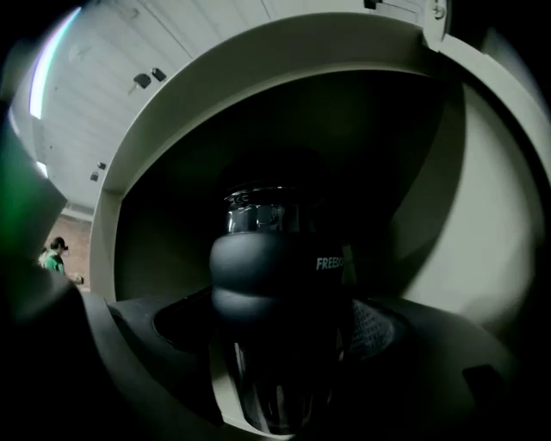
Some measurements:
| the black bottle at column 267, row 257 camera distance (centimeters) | 7 |
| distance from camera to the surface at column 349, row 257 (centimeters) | 35 |
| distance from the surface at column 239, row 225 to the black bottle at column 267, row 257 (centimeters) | 3 |
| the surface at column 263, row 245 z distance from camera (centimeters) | 7 |
